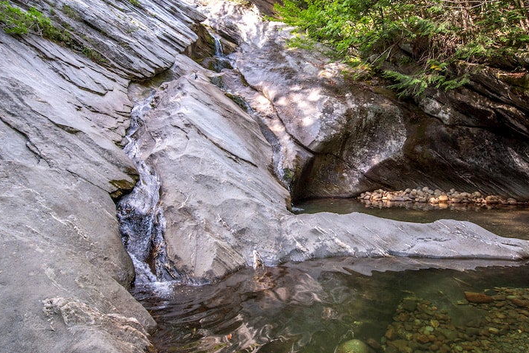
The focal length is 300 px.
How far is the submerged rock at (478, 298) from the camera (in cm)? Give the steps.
Edges: (464, 296), (492, 299)
Physical size ≈ 34.8 cm
Apparent size = √((492 − 464)² + (299 − 296)²) = 28 px
Distance = focal length × physical size ÷ apparent size = 300 × 34.8 ÷ 28 = 372.9 cm
